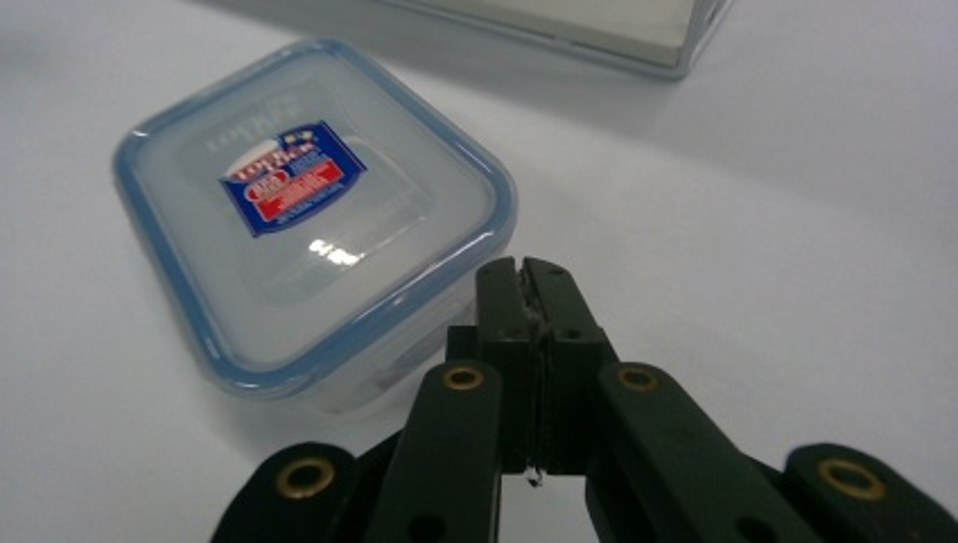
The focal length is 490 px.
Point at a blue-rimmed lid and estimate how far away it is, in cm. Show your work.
Position in the image: (310, 213)
Endpoints: (172, 285), (452, 129)
Apparent size = √((452 - 172)² + (285 - 129)²) = 321 px
Actual size ≈ 9.3 cm
Distance = focal length · actual size / apparent size = 490 · 9.3 / 321 = 14.2 cm
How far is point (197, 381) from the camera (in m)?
0.173
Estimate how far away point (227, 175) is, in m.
0.154
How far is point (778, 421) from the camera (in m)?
0.142
